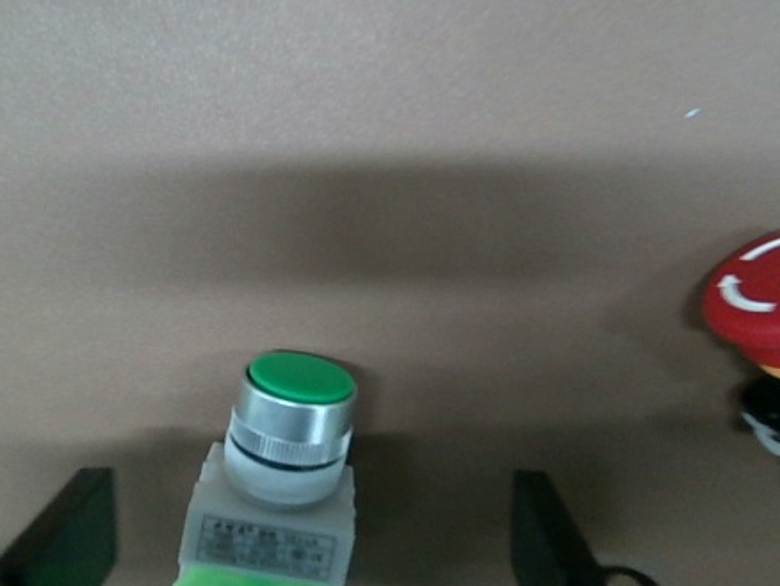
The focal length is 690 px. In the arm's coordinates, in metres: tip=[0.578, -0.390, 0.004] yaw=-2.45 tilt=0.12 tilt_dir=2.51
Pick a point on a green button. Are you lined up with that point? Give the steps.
Green button: at (300, 378)
Going straight down, the gripper lands at: (314, 487)
Gap right in the image ≈ -0.002 m
Gap up in the image ≈ 0.028 m
Image right, in the arm's axes = (cos(yaw), sin(yaw)) = (cos(-2.45), sin(-2.45)) = (-0.770, -0.638)
Image up, in the arm's axes = (-sin(yaw), cos(yaw)) = (0.638, -0.770)
Move = gap right × image right + gap up × image up = -0.002 × (-0.770, -0.638) + 0.028 × (0.638, -0.770) = (0.019, -0.020) m
Target = tip + move = (0.578, -0.390) + (0.019, -0.020) = (0.597, -0.410) m
Distance to move = √(0.019² + (-0.020)²) = 0.028 m
Lined up (within 0.02 m)? 0.028 ≥ 0.02, so no
